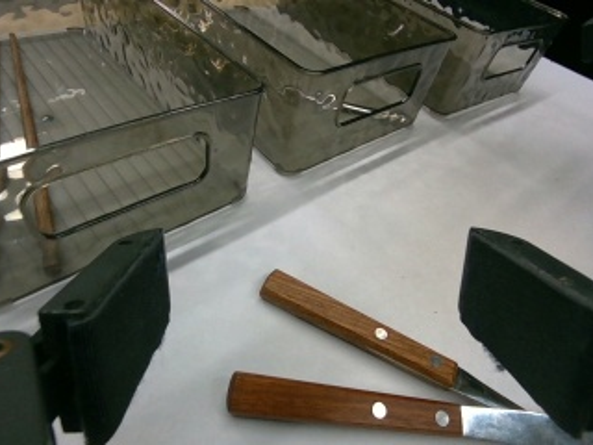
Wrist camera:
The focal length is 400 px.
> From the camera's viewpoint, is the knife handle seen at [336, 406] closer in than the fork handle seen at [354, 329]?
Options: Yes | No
Yes
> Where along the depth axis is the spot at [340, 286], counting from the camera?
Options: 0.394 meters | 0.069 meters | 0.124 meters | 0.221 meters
0.221 meters
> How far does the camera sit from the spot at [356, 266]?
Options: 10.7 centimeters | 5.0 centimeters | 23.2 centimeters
23.2 centimeters
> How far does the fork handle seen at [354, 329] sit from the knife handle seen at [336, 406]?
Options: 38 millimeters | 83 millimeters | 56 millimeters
38 millimeters
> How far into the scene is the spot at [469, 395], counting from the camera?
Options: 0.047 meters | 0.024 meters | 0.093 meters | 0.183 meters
0.183 meters
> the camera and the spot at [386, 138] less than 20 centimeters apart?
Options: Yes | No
No
